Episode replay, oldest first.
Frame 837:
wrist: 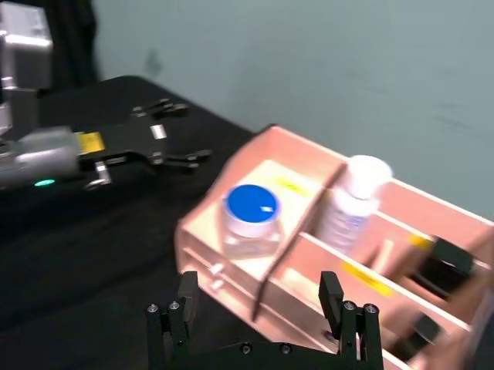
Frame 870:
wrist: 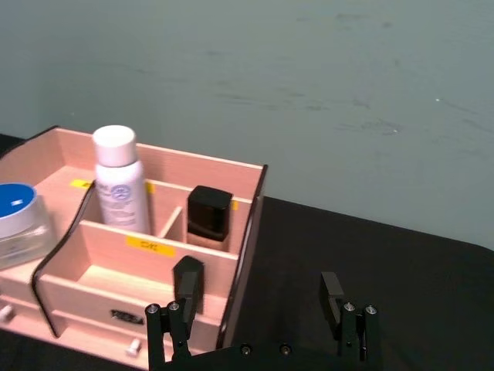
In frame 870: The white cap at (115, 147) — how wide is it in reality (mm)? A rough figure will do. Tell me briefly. About 33 mm across.
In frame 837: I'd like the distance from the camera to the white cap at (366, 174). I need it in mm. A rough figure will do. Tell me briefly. Looks like 259 mm.
